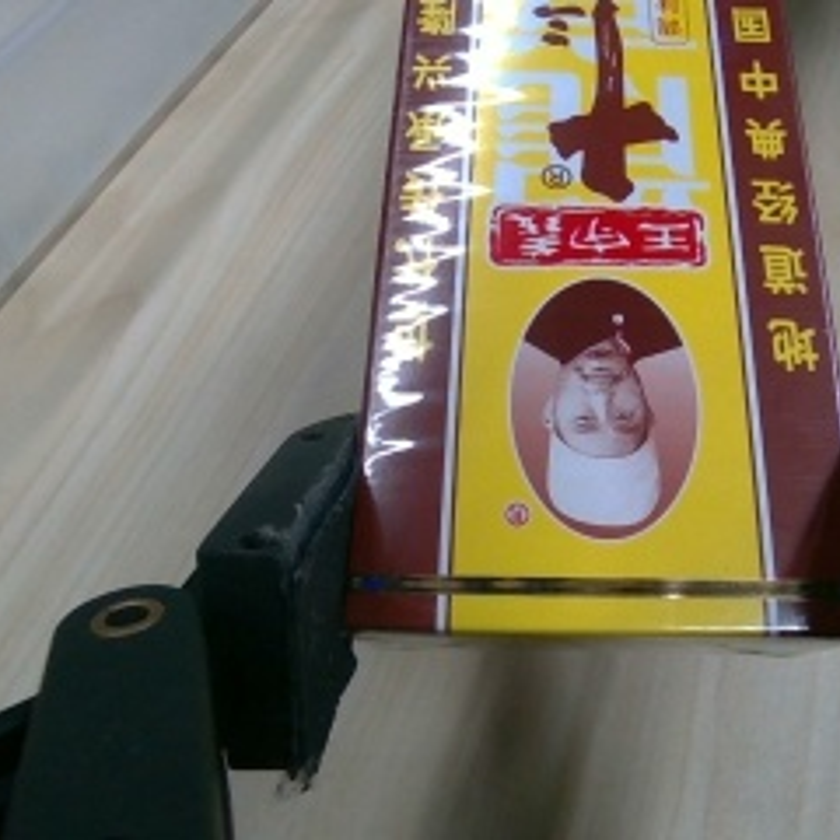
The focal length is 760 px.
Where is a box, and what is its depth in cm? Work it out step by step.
Location: (607, 481)
Edge pixels: (376, 322), (827, 322)
Size in pixels = 827 - 376 = 451 px
Actual size: about 5.1 cm
Depth = focal length * actual size / size in pixels = 760 * 5.1 / 451 = 8.6 cm
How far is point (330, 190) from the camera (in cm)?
21.0
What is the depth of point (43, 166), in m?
0.173
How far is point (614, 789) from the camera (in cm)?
14.0
